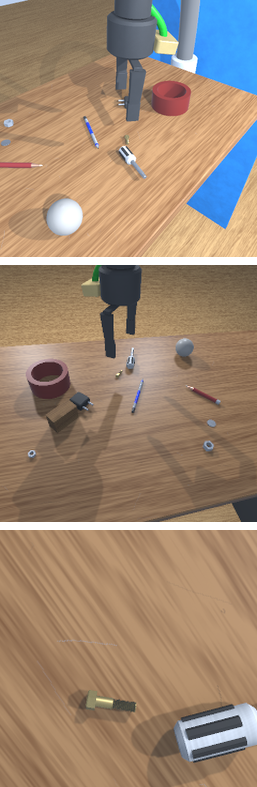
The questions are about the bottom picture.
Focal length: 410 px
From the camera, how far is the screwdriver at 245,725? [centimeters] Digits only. 20.3
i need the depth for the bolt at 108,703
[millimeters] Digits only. 214
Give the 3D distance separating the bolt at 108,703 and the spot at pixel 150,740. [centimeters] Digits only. 3.4
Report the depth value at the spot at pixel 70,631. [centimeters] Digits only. 21.4
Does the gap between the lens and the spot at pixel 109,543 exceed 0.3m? no
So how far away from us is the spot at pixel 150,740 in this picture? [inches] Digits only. 8.9
